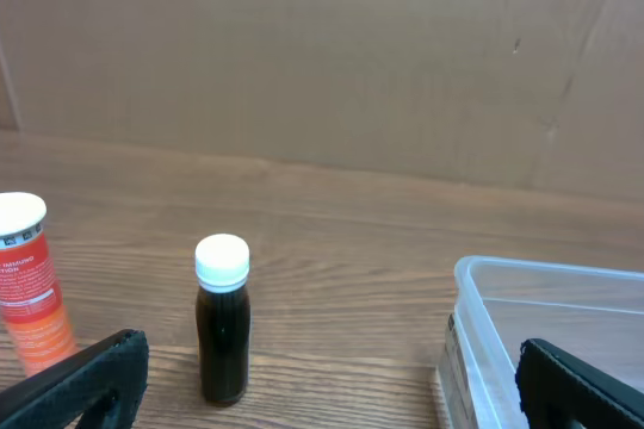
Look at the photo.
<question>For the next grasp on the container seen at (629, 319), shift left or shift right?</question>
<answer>Right.</answer>
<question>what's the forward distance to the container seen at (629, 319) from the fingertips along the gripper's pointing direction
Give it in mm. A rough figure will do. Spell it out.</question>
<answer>One hundred fifty-seven millimetres.</answer>
